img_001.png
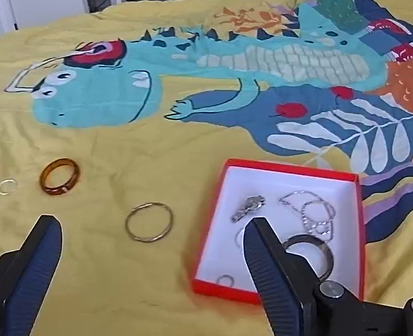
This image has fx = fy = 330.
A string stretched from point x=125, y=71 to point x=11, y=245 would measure 53.4 cm.
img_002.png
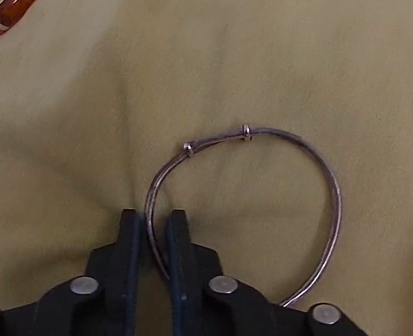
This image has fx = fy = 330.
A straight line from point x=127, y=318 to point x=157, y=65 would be 9.2 cm long.
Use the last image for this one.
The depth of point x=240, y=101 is 11.7 cm.
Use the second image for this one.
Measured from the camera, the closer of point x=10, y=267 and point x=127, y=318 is point x=127, y=318.
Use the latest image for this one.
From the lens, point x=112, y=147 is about 11.5 cm away.
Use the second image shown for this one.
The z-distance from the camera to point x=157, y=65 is 12.3 cm.
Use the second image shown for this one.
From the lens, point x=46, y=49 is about 13.1 cm away.
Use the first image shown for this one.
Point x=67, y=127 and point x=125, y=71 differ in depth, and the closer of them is point x=67, y=127.
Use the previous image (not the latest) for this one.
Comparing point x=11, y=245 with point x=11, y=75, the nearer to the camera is point x=11, y=245.
